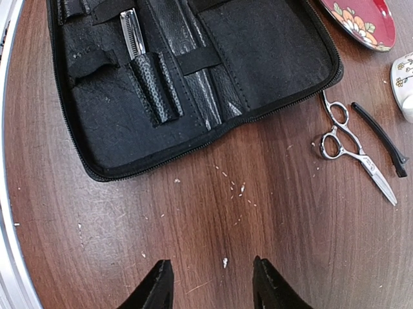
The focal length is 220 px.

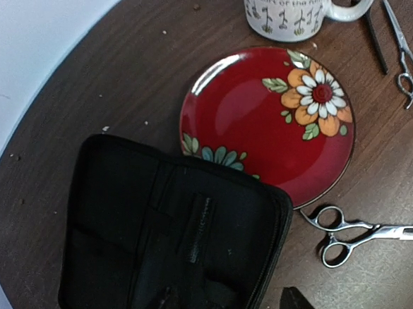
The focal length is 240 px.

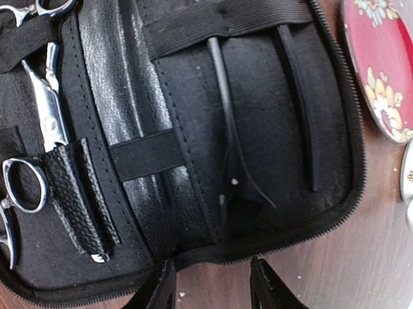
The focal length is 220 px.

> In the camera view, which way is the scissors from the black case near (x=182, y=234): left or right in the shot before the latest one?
right
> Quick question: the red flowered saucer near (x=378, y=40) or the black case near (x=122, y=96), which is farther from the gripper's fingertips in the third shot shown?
red flowered saucer
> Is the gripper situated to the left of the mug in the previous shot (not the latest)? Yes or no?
yes
